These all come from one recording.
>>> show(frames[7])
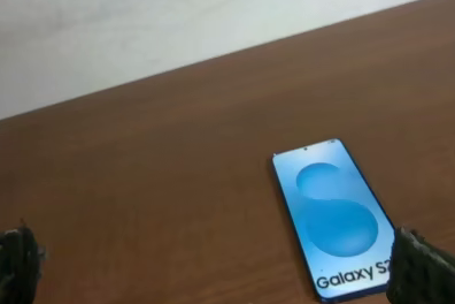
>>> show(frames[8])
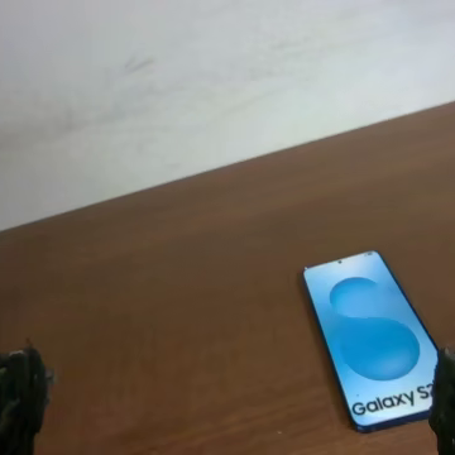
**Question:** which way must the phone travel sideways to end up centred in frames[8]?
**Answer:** Left.

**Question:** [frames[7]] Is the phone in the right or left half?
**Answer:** Right.

